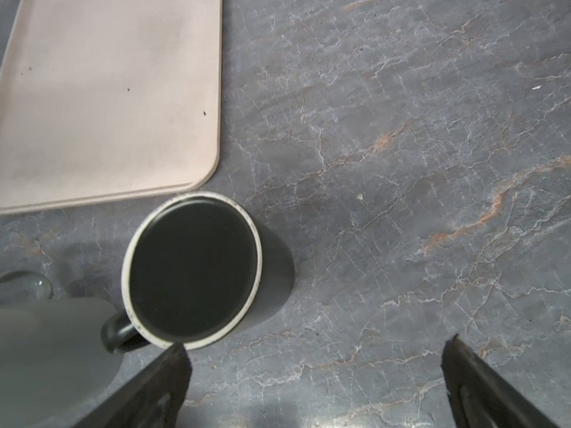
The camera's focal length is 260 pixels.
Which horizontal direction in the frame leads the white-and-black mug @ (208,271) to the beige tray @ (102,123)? left
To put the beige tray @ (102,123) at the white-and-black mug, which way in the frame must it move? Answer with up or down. down
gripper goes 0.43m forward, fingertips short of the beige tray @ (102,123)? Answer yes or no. no
